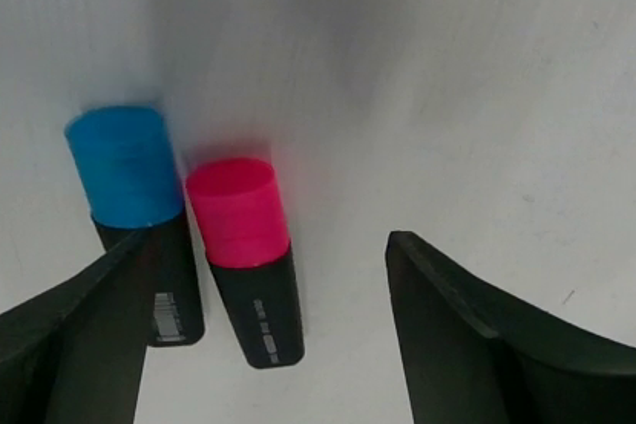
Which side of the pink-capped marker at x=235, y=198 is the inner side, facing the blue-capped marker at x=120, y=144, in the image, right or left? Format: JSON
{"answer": "left"}
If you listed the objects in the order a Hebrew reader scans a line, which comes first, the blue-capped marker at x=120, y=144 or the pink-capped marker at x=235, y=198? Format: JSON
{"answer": "the pink-capped marker"}
